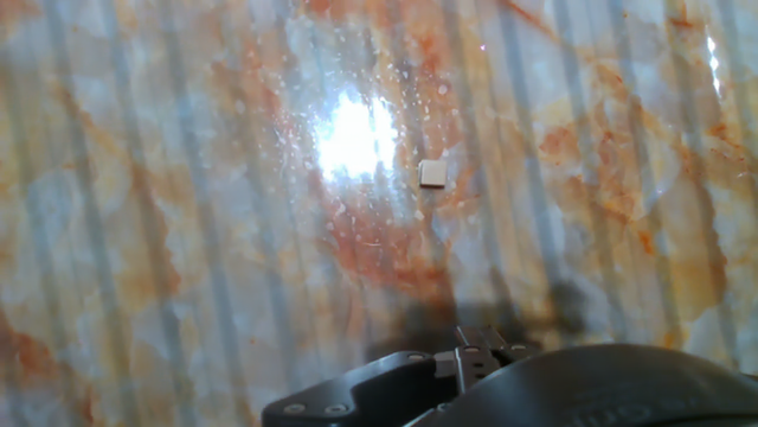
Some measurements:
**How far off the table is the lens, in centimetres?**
around 44.2 centimeters

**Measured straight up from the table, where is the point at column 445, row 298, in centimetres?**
around 0.0 centimeters

